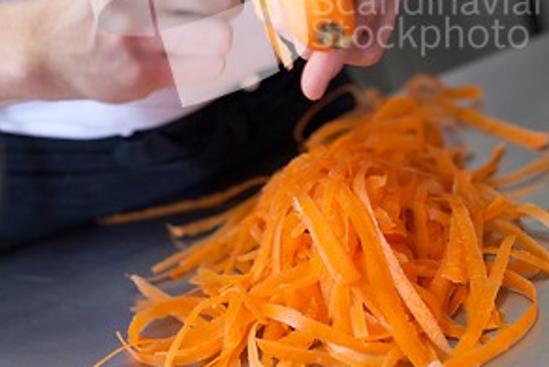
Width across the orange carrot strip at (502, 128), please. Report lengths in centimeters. about 0.9 cm
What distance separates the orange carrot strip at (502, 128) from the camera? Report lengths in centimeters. about 130.0 cm
